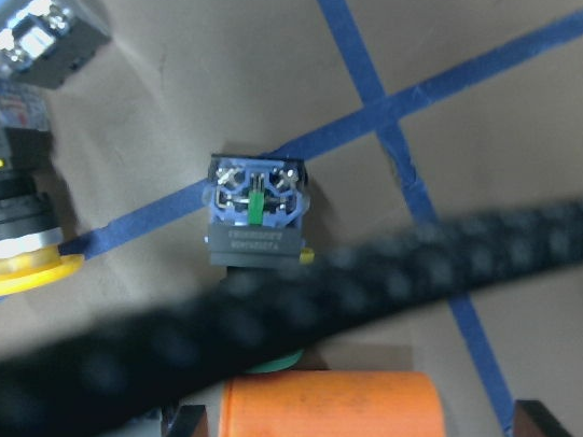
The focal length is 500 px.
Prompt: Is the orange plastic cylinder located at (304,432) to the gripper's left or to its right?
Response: left

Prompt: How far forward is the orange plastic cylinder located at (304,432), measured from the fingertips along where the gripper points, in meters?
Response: 0.022

